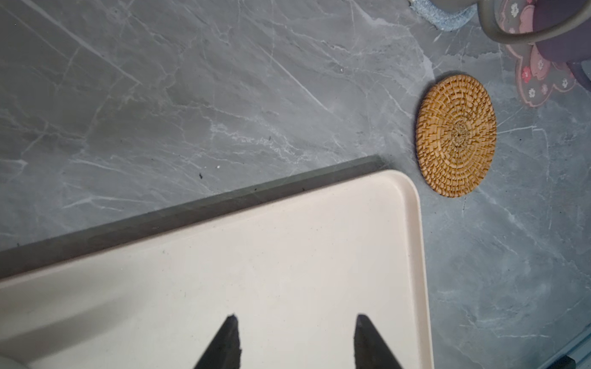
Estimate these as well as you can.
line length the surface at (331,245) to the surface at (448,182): 13.2 cm.
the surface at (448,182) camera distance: 26.9 cm.
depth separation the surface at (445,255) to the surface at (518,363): 7.7 cm.
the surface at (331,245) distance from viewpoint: 22.9 cm.
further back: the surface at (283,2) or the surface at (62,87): The surface at (283,2).
